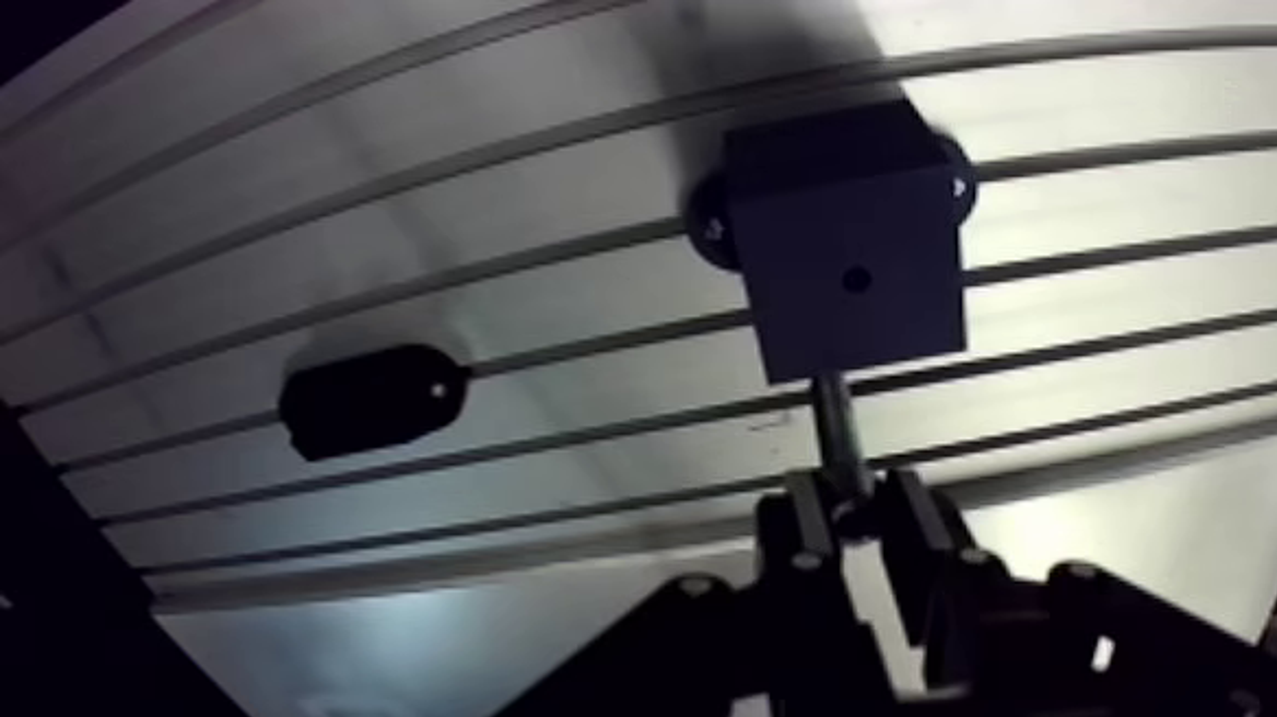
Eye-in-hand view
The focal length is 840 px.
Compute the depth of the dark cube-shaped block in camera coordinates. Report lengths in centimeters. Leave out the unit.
26.4
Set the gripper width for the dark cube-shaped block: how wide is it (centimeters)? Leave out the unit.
7.2
